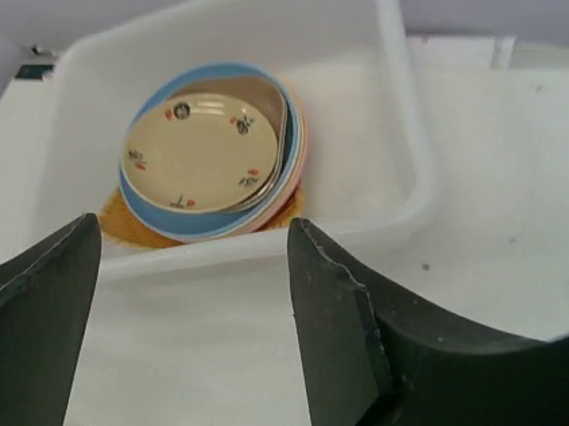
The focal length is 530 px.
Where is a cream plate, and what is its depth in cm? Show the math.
Position in the image: (201, 151)
Opposite edges: (123, 153), (277, 153)
Apparent span = 277 - 123 = 154 px
Real span ~ 14.9 cm
Depth = focal length * real span / apparent span = 530 * 14.9 / 154 = 51.3 cm
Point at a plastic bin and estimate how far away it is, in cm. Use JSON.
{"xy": [317, 20], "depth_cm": 57.5}
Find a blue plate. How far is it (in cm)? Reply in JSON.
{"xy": [174, 225], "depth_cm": 50.3}
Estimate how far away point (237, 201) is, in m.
0.479
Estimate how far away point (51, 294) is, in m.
0.106
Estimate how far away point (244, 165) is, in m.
0.507
